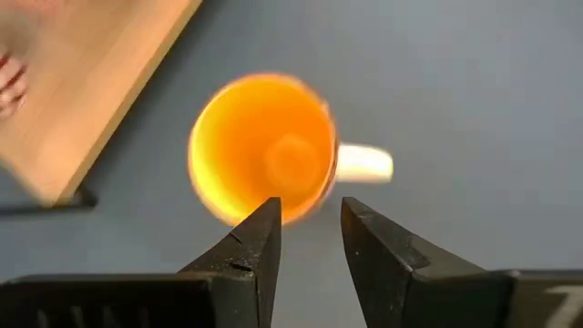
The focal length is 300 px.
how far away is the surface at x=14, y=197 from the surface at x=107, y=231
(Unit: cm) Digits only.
14.7
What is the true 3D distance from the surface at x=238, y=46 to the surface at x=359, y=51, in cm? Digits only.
12.5
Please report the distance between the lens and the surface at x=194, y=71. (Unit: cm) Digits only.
31.5
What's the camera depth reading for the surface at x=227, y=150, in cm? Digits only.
19.2
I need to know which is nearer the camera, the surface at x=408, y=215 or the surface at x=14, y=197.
surface at x=408, y=215
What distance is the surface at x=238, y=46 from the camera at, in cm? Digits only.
30.7
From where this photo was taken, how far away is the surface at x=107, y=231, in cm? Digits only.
31.8
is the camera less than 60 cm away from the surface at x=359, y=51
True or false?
True.
